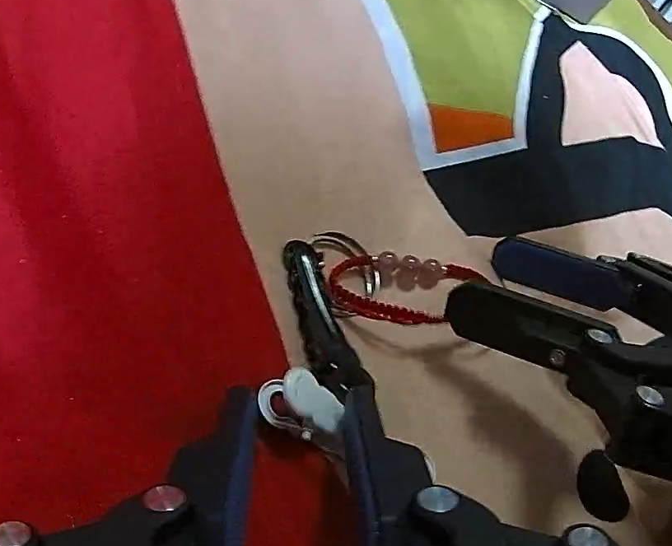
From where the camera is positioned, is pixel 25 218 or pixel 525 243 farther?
pixel 525 243

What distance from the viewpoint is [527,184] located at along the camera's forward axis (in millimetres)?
242

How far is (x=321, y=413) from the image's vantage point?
0.12m

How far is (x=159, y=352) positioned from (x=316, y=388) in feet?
0.12

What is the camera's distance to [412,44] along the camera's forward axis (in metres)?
0.22

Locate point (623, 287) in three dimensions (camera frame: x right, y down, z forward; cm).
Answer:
(11.5, 0.6, 17.9)

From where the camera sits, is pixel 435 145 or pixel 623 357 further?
pixel 435 145

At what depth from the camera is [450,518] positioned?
0.249ft

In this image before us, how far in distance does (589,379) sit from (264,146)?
12.5 cm

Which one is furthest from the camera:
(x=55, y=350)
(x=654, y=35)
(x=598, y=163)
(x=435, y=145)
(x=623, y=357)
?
(x=654, y=35)

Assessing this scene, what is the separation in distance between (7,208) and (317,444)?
9.4cm

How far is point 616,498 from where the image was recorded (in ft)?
0.46

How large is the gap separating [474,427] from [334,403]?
61 mm

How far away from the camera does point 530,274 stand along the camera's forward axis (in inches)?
7.70

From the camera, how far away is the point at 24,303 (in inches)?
3.66

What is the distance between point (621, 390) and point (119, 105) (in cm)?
16.0

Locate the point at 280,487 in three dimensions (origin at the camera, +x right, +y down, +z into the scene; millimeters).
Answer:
(-12, 51, 111)

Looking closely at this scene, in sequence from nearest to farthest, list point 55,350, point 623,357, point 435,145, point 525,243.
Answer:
point 55,350 → point 623,357 → point 525,243 → point 435,145

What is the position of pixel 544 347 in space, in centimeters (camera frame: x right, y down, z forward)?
(6.0, 2.1, 13.5)

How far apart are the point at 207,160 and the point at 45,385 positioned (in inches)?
3.40

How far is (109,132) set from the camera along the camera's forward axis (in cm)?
12.8

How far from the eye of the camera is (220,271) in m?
0.14

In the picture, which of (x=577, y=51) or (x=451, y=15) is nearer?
(x=451, y=15)
